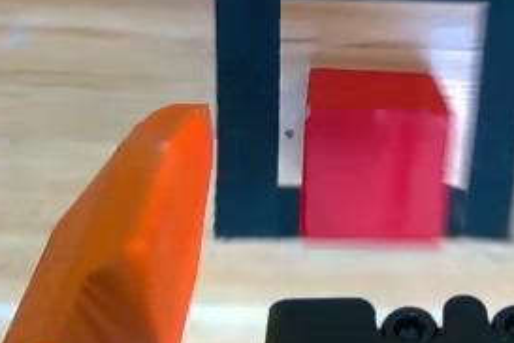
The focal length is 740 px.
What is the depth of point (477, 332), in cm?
7.4
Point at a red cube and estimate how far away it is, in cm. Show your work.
Pixel: (377, 125)
Endpoints: (304, 152), (445, 159)
Size in the image = √((445 - 304)² + (159 - 152)²) = 141 px
True size ≈ 3.9 cm
Distance from the camera = focal length · true size / size in the image = 740 · 3.9 / 141 = 20.5 cm
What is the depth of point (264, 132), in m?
0.239
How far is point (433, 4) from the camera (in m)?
0.230
